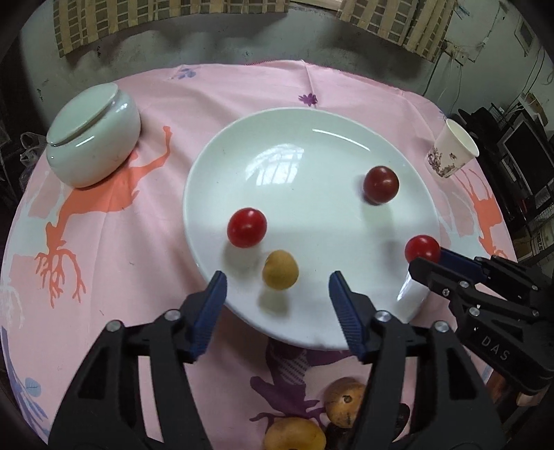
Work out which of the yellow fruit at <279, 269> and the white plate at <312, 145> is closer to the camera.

yellow fruit

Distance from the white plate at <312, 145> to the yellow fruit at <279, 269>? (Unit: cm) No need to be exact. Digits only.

16

